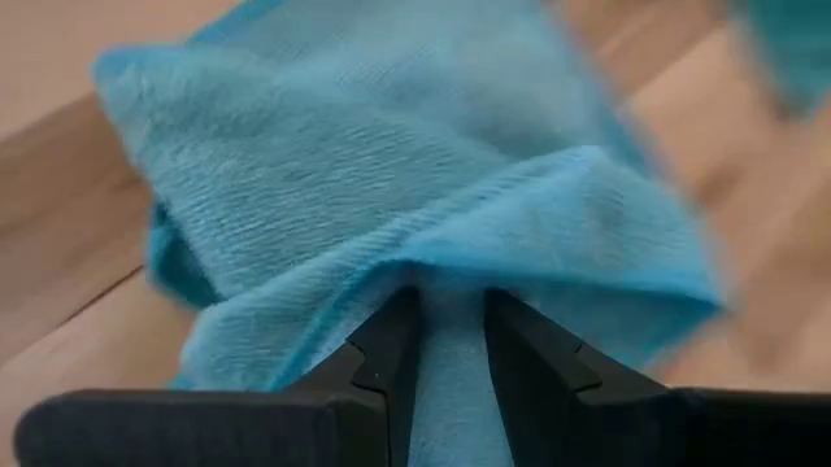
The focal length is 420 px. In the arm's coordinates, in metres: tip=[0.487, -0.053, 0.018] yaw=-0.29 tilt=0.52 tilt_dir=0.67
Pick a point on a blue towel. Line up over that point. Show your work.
Blue towel: pixel (429, 222)
Spot straight below the gripper: (457, 310)
Gap right in the image ~ -0.011 m
Gap up in the image ~ 0.022 m
Image right, in the arm's axes = (cos(yaw), sin(yaw)) = (cos(-0.29), sin(-0.29)) = (0.958, -0.286)
Image up, in the arm's axes = (-sin(yaw), cos(yaw)) = (0.286, 0.958)
Move = gap right * image right + gap up * image up = -0.011 * (0.958, -0.286) + 0.022 * (0.286, 0.958) = (-0.004, 0.024) m
New position = tip + move = (0.487, -0.053) + (-0.004, 0.024) = (0.483, -0.029) m
Length of the move = sqrt((-0.004)**2 + 0.024**2) = 0.024 m
Lined up to begin with (within 0.02 m)? 0.024 >= 0.02, so no
